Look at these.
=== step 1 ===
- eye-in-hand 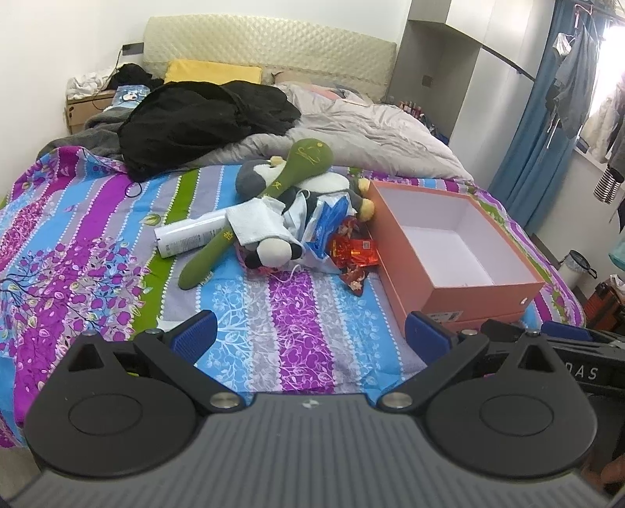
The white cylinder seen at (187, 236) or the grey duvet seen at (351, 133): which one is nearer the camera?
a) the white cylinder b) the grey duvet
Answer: a
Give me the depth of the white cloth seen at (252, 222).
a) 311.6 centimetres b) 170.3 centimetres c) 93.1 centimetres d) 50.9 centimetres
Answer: d
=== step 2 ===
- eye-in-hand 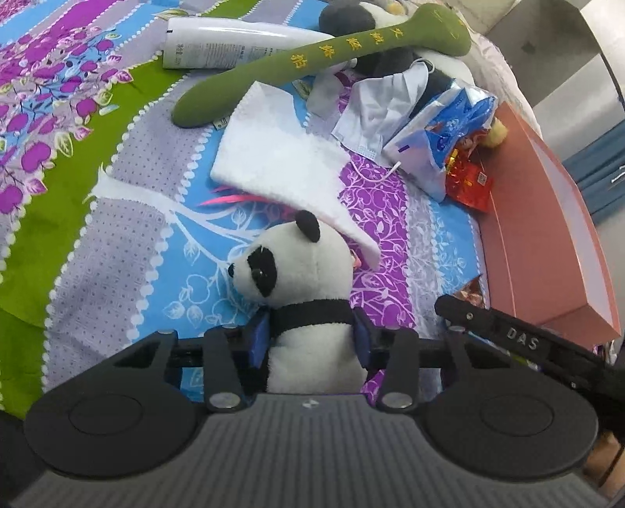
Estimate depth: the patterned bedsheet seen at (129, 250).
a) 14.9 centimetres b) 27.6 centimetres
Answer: a
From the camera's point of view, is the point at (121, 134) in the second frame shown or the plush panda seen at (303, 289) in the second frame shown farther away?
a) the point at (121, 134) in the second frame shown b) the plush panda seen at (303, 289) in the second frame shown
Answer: a
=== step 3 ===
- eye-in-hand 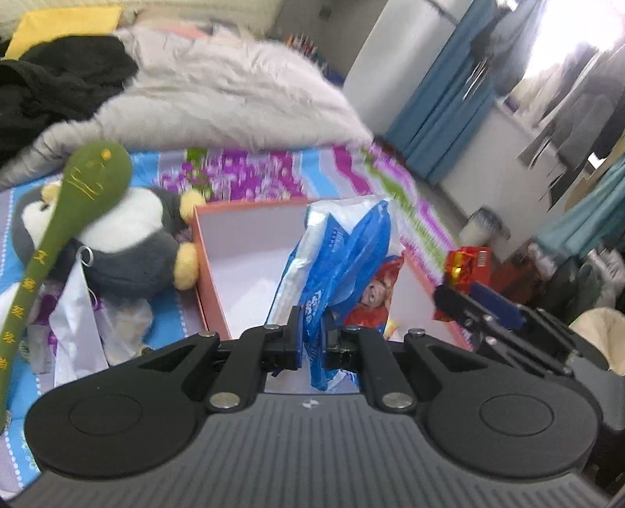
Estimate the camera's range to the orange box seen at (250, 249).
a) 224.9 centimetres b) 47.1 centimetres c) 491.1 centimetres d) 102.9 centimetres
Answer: b
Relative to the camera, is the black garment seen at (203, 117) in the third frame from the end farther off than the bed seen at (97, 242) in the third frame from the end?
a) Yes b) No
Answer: a
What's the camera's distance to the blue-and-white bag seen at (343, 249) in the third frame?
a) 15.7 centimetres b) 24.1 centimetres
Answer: a
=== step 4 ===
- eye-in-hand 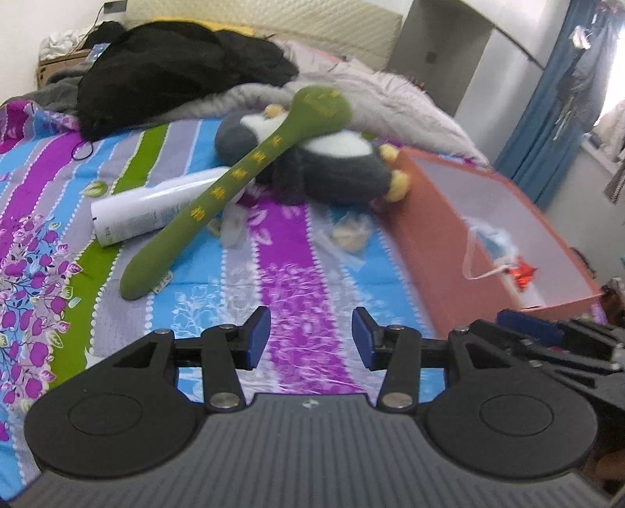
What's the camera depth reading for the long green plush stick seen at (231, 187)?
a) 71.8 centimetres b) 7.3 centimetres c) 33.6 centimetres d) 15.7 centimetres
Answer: c
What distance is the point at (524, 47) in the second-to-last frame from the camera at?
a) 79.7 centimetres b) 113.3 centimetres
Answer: a
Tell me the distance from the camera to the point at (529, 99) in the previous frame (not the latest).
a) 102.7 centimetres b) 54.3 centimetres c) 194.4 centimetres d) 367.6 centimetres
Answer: a
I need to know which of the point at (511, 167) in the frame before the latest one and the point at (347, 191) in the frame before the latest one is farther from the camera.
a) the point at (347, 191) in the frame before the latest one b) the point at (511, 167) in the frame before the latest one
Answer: b
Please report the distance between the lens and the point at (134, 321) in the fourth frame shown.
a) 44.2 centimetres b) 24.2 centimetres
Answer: b
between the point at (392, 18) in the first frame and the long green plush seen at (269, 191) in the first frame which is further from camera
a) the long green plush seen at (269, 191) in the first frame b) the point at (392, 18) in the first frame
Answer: b
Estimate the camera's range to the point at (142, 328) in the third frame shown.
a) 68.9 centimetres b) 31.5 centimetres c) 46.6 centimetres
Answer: b
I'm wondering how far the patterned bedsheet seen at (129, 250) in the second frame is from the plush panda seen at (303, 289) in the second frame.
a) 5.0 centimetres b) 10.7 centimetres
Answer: b
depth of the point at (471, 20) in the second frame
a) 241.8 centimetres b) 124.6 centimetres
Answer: b
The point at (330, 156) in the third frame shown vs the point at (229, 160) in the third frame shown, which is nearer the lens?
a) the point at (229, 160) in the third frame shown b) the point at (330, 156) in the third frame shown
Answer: a
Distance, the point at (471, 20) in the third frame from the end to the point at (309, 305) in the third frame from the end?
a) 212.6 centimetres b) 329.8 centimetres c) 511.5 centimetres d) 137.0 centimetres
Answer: a
